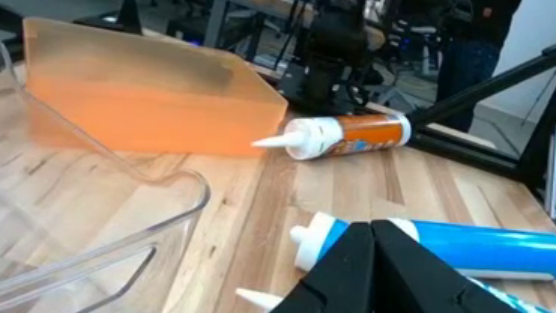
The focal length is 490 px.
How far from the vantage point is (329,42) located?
2.204 feet

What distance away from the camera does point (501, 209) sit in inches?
24.61

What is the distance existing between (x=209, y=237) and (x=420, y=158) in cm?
41.4

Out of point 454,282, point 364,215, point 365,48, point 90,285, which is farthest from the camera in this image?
point 365,48

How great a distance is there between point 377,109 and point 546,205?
0.981ft

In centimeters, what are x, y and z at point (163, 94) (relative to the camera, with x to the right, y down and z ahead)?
(-11.1, -6.1, 49.3)

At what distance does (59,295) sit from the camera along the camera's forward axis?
0.307 meters

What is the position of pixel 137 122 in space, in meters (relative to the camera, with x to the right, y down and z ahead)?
(-0.137, -0.033, 0.500)

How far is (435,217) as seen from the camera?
0.551 meters

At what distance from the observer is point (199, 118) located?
0.520 metres

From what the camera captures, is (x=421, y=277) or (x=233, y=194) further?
(x=233, y=194)

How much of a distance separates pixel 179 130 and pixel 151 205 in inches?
4.60

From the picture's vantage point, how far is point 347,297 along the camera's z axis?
0.226 feet

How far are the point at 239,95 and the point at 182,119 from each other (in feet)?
0.456

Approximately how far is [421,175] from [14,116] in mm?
484

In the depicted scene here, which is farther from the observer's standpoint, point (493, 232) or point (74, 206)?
point (493, 232)

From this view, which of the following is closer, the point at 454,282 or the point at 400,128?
the point at 454,282

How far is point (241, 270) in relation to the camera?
0.375 m

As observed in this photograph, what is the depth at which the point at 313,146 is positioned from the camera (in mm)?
575

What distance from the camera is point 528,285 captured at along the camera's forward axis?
46.4 centimetres

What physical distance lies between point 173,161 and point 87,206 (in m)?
0.122

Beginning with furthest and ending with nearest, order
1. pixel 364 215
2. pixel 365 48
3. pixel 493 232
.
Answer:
pixel 365 48, pixel 364 215, pixel 493 232

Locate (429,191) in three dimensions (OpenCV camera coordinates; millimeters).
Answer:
(195, 46, 610)
